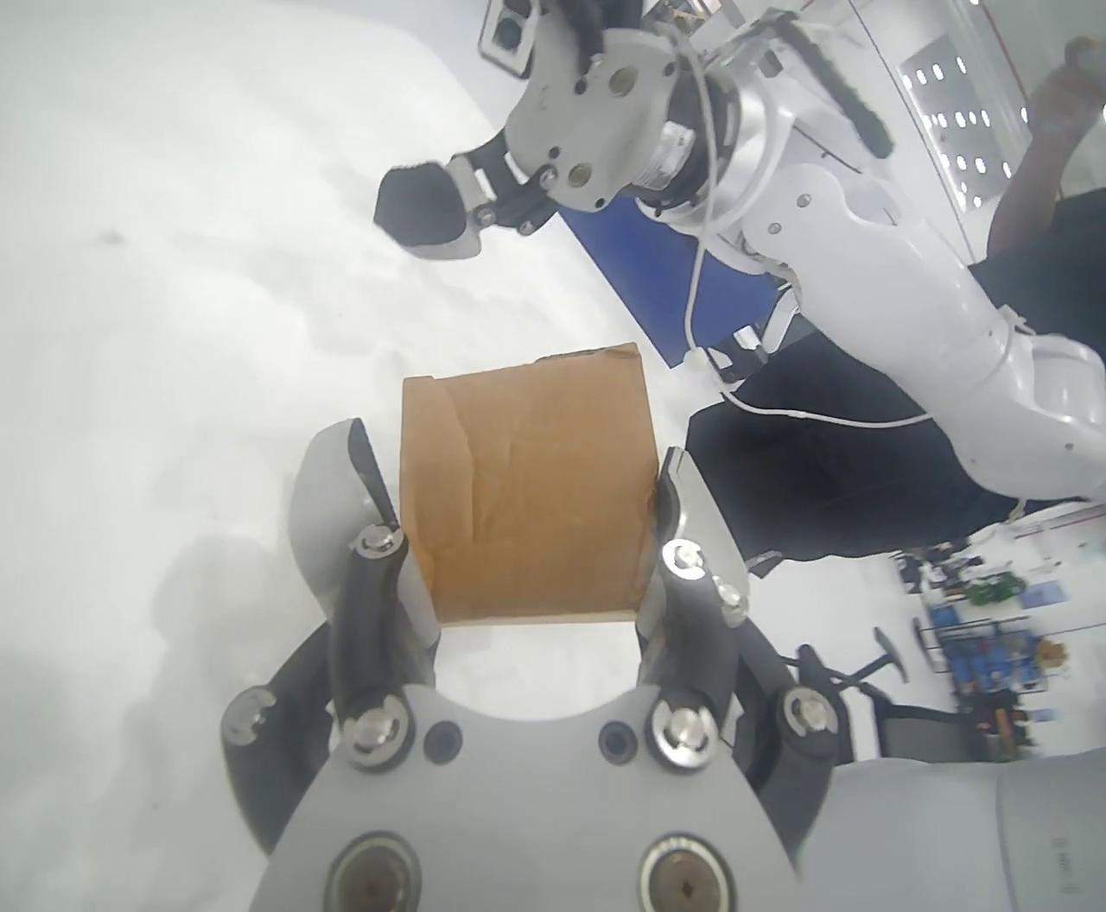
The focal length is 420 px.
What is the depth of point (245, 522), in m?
0.176
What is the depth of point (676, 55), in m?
0.156
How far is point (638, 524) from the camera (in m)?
0.111
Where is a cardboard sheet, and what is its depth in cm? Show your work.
Pixel: (528, 473)
Edges: (400, 490), (655, 479)
Apparent size = √((655 − 400)² + (490 − 479)²) = 255 px
Actual size ≈ 7.6 cm
Depth = focal length × actual size ÷ apparent size = 420 × 7.6 ÷ 255 = 12.5 cm
